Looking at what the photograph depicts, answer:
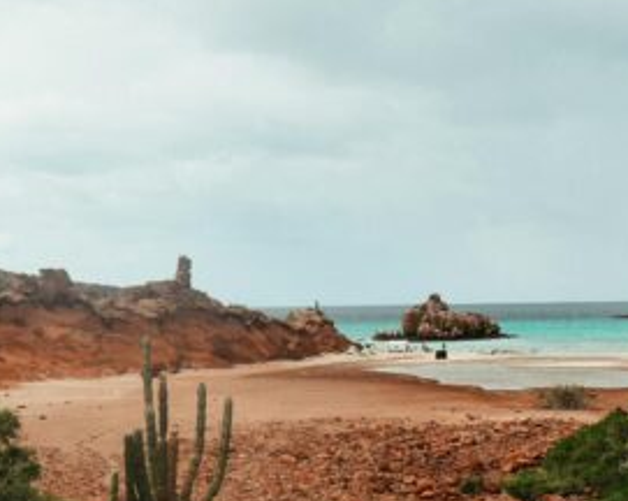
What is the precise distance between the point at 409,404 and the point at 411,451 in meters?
10.8

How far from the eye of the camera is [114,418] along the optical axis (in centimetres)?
2992

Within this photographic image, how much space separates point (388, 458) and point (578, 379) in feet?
77.9

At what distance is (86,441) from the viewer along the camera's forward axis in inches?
987

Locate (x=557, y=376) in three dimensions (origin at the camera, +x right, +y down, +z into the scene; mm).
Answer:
(11382, 5964, 44600)

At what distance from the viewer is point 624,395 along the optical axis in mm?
34695

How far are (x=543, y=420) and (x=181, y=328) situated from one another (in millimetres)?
41348

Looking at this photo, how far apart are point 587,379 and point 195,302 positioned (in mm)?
34164

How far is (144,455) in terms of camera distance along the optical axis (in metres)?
15.0

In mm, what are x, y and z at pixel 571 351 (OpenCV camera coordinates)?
(17779, 7044, 65970)

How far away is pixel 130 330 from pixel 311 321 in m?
17.4

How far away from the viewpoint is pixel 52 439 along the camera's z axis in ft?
83.2

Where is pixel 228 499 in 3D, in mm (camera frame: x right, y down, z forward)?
(-1688, 4887, 18295)

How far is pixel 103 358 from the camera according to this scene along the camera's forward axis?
5632 cm

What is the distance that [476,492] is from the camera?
18.6 m

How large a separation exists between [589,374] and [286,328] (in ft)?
98.9

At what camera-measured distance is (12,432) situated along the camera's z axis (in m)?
16.0

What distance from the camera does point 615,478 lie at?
56.8ft
